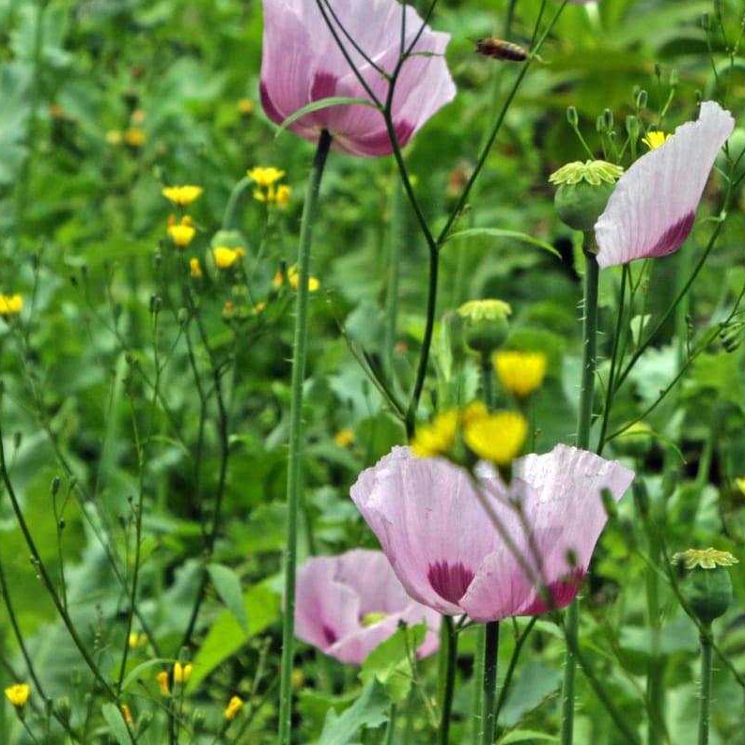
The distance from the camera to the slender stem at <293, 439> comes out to 0.678 metres.
